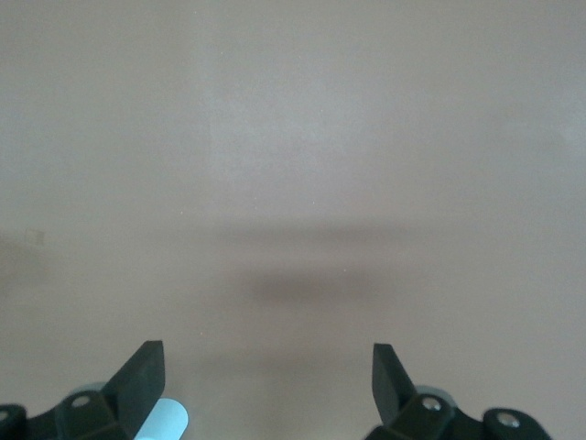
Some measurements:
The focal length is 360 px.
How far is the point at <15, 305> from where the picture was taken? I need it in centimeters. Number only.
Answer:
57.1
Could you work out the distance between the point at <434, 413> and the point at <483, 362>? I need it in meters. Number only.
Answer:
0.595
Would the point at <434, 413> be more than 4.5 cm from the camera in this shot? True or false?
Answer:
True
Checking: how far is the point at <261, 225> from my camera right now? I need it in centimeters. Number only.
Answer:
55.5
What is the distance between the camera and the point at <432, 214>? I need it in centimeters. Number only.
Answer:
55.5
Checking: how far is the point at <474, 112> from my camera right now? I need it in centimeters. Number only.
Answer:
53.2
